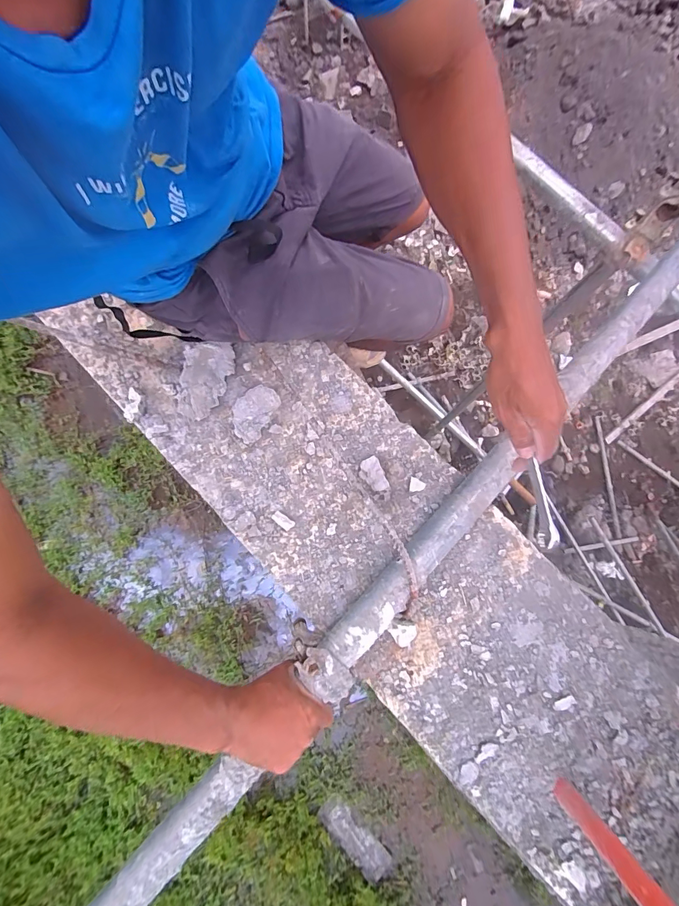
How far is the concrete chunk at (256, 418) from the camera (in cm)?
58.2
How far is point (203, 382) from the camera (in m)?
0.576
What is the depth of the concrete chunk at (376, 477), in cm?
57.0
